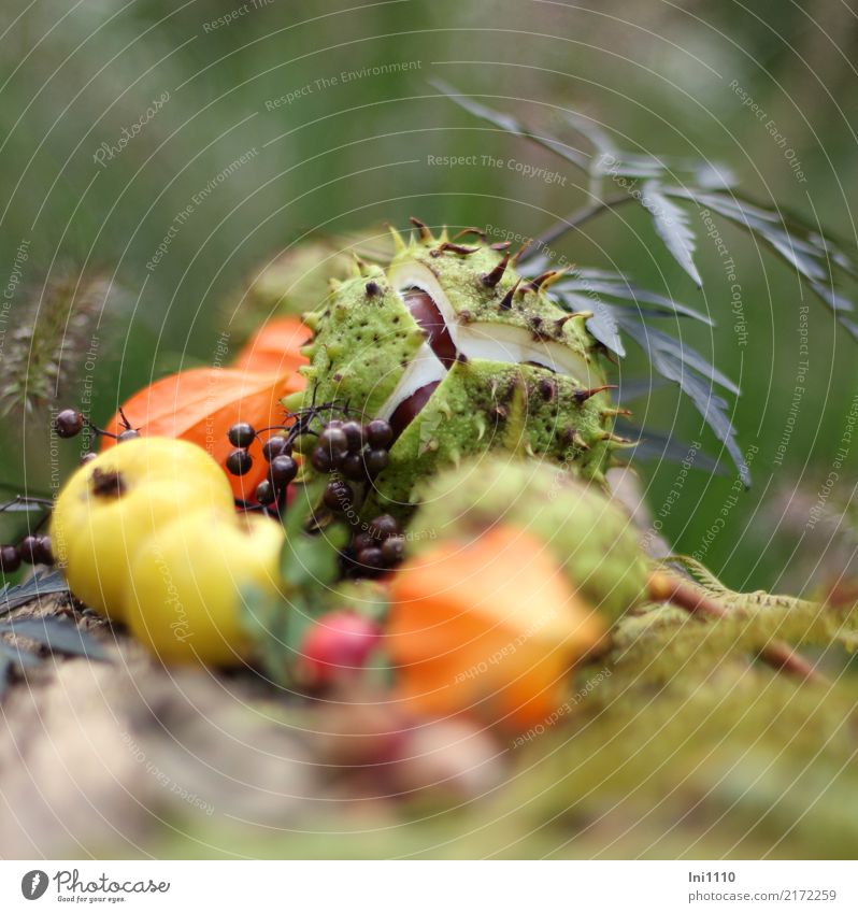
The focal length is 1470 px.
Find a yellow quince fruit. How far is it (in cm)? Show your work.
Pixel: (128, 511)
Opposite edges: (63, 571), (197, 446)
Span in pixels = sqrt((197 - 63)**2 + (571 - 446)**2) = 183 px
Real span ~ 3.1 cm
Distance = focal length * real span / span in pixels = 1470 * 3.1 / 183 = 24.9 cm
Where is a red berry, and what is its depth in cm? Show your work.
Pixel: (337, 647)
Opposite edges: (300, 678), (372, 621)
Span in pixels = sqrt((372 - 300)**2 + (678 - 621)**2) = 92 px
Real span ~ 1.4 cm
Distance = focal length * real span / span in pixels = 1470 * 1.4 / 92 = 22.4 cm
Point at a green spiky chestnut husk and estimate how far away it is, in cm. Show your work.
Pixel: (485, 374)
Opposite edges: (308, 319), (614, 413)
Span in pixels = sqrt((614 - 308)**2 + (413 - 319)**2) = 320 px
Real span ~ 5.7 cm
Distance = focal length * real span / span in pixels = 1470 * 5.7 / 320 = 26.2 cm
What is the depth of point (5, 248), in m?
0.320
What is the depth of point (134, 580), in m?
0.239
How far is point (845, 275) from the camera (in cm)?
30.9
